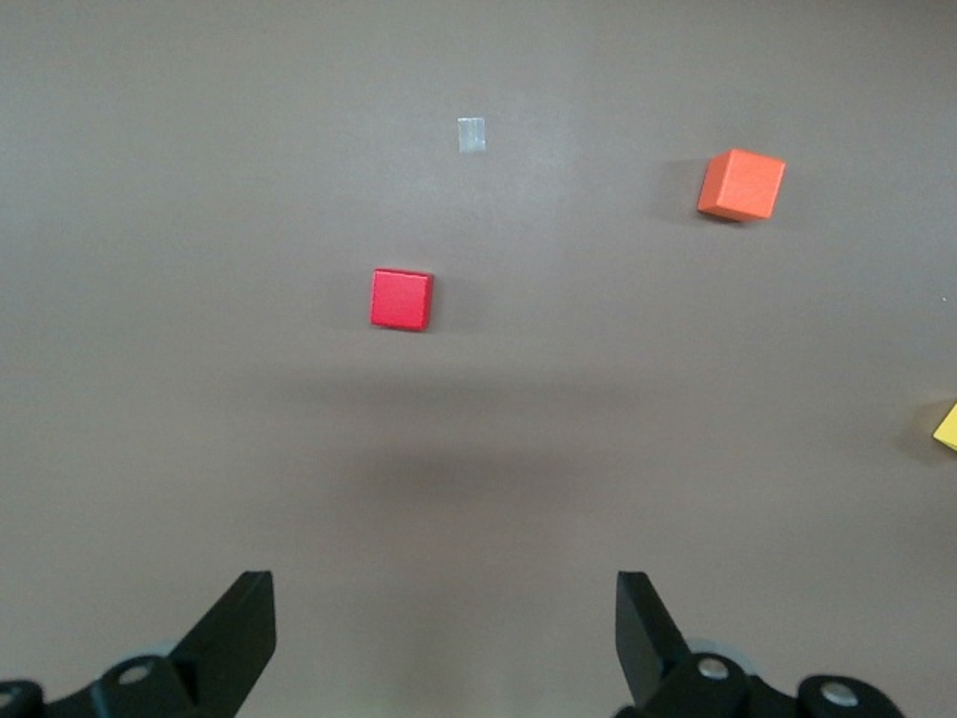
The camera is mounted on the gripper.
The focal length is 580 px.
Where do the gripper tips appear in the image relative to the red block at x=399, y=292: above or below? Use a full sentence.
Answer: In the image, the gripper tips are below the red block at x=399, y=292.
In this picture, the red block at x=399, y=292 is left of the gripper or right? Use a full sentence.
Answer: The side of the gripper that the red block at x=399, y=292 is on is the left.
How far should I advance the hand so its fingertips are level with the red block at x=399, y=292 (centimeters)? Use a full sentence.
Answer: Measured along the approach axis, the fingertips are short of the red block at x=399, y=292 by 35.6 centimeters.
